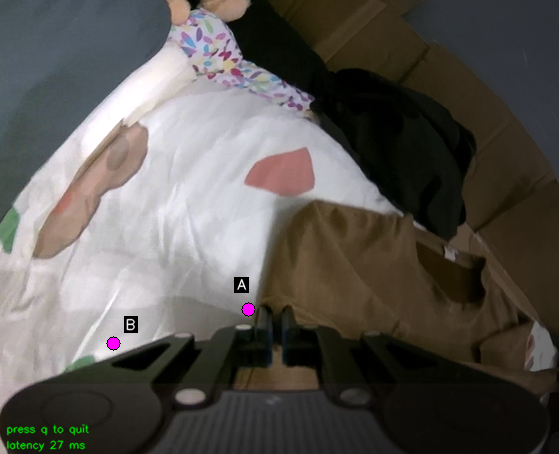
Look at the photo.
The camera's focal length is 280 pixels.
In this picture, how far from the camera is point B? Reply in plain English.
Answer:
Somewhere near 0.211 metres.
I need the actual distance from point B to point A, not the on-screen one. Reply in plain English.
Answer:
Roughly 0.135 metres in a straight line.
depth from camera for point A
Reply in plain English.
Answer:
Close to 0.252 metres.
